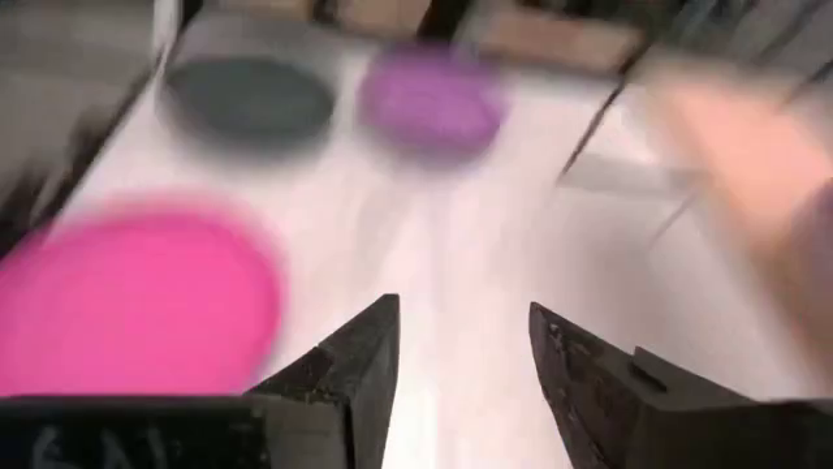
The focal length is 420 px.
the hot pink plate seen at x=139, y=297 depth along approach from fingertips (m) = 0.20
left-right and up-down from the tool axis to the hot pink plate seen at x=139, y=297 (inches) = 9 to the left / 4 down
